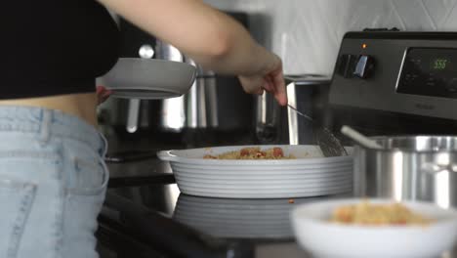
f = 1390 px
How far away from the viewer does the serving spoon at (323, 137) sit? 2682 mm
